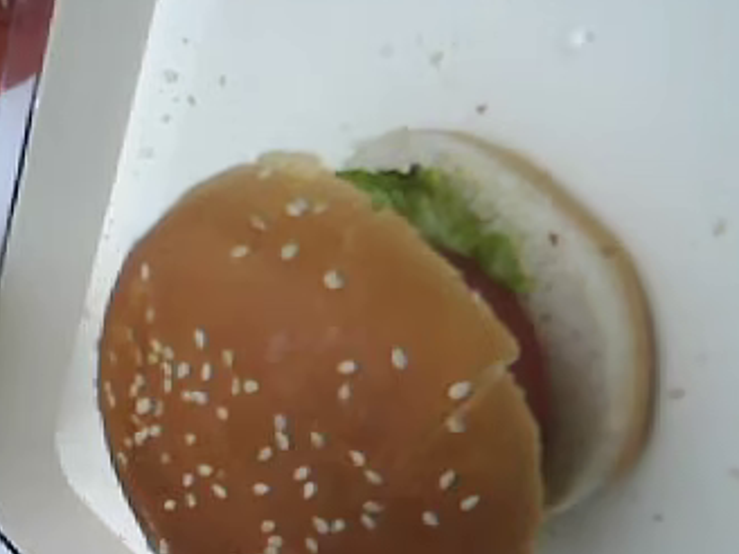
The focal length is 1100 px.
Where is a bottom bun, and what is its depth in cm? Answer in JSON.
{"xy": [586, 300], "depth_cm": 19.1}
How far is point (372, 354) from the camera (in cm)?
15.8
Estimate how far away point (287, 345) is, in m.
0.164
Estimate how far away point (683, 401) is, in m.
0.194
